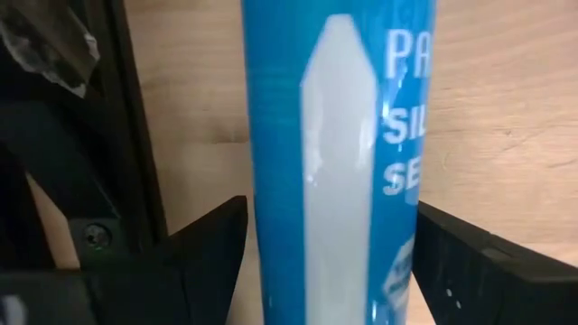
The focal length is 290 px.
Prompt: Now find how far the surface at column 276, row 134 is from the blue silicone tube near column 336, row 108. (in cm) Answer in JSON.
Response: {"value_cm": 1.4}

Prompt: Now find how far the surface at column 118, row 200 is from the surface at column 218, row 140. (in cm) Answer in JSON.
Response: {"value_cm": 3.6}

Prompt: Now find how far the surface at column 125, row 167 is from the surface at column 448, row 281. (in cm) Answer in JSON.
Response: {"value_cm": 9.8}

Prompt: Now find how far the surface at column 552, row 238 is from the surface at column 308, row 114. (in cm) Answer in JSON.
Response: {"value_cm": 10.5}

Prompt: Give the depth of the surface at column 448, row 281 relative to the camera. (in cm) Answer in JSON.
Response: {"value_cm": 7.4}

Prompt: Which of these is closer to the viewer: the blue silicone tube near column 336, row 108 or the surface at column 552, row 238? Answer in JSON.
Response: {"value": "blue silicone tube near column 336, row 108"}

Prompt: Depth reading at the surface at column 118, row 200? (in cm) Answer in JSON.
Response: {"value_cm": 9.0}

